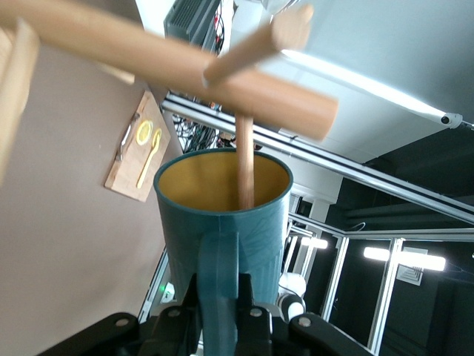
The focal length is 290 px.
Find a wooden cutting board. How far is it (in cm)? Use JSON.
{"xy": [126, 170], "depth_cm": 67.5}
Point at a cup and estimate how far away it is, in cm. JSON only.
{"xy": [218, 241], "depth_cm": 13.1}
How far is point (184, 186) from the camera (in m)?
0.181
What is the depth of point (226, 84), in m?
0.135
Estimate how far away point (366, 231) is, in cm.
166.5
